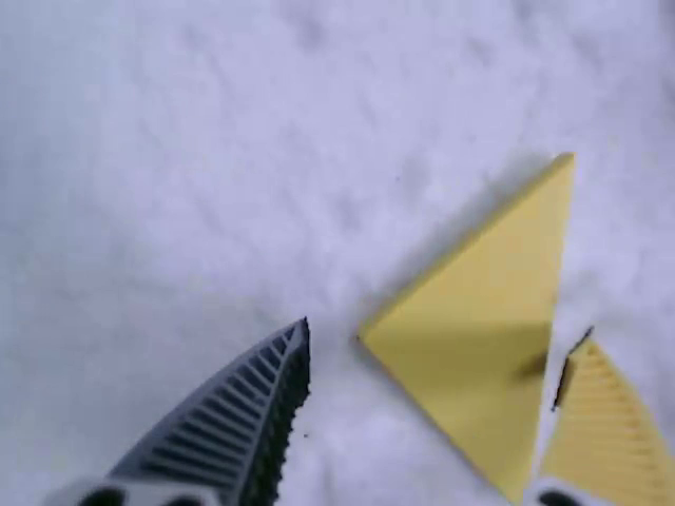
Given 50 mm, is the yellow triangle @ column 485, row 337 nearer the camera than that? True or false?
false

Tell me the distance from the camera to point column 170, row 160.
roughly 123 mm

So how far away from us is point column 523, row 268 in this picture?
roughly 119 mm

